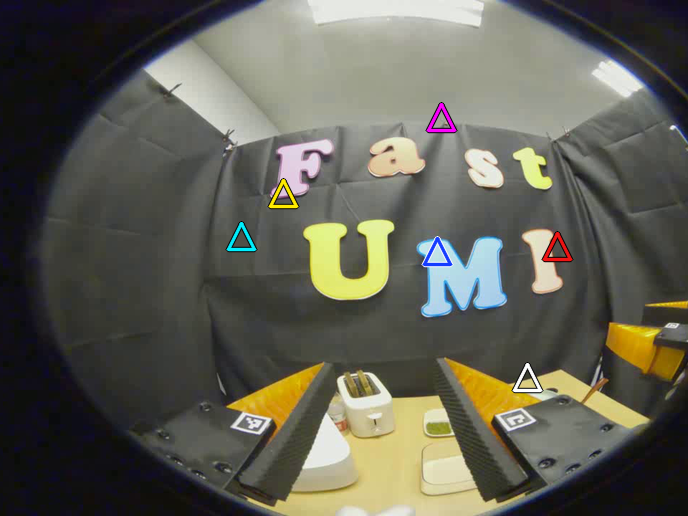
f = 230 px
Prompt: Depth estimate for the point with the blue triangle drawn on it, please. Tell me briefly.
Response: 83.5 cm, roughly.

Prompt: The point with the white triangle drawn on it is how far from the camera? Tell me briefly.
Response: Around 66.3 cm.

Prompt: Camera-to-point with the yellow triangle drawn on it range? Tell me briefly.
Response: Its depth is about 99.0 cm.

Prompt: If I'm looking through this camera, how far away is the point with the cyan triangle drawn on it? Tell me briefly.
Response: 97.9 cm from the camera.

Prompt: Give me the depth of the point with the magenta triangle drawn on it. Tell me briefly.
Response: 170.6 cm from the camera.

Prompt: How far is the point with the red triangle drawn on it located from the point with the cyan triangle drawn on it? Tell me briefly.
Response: It's about 146.9 cm.

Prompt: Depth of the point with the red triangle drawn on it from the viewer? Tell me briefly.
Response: Somewhere near 70.7 cm.

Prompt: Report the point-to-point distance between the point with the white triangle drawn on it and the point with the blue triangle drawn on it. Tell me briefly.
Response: 83.2 cm or so.

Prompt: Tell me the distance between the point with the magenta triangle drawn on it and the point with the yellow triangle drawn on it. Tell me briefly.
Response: 187.6 cm

